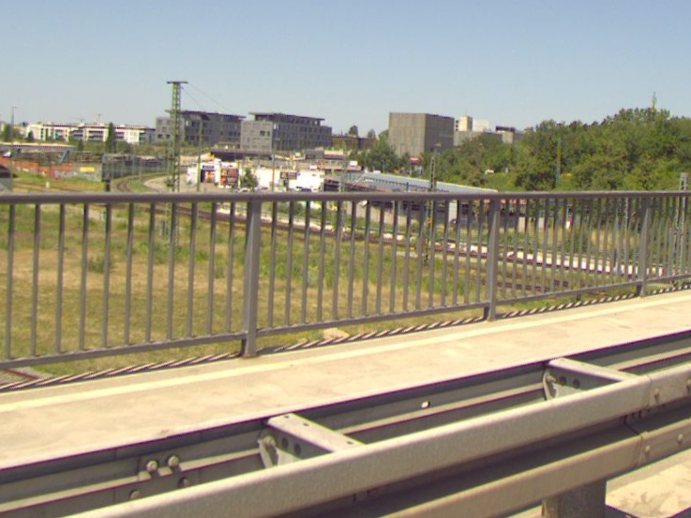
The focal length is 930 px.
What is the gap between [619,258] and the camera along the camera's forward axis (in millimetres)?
8650

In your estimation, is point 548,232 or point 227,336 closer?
point 548,232

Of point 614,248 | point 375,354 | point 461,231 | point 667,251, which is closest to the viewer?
point 461,231

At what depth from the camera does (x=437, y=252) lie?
687cm

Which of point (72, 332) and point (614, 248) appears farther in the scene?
point (72, 332)

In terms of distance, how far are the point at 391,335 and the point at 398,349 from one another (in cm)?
324

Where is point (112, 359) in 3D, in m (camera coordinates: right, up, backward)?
(-9.96, -4.09, -40.17)

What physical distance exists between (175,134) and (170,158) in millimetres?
1923

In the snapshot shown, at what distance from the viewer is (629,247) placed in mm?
8739

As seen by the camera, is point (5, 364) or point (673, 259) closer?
point (673, 259)

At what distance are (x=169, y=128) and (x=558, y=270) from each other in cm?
6976

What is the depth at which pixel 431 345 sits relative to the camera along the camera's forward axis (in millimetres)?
46453

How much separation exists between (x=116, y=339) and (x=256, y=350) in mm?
6589

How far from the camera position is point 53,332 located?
44847mm

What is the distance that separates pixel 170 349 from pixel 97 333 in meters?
4.96

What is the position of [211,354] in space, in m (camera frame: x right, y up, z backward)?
(-5.95, -4.02, -41.77)

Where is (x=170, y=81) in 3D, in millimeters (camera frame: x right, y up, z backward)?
(-14280, 14000, -74932)

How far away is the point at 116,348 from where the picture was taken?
4240 centimetres

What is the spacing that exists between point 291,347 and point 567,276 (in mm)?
36775

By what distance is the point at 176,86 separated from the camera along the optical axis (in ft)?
245

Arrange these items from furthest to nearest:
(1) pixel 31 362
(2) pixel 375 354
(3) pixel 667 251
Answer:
1. (2) pixel 375 354
2. (1) pixel 31 362
3. (3) pixel 667 251

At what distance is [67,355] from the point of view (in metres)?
41.0

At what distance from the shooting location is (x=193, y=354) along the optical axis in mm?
41600
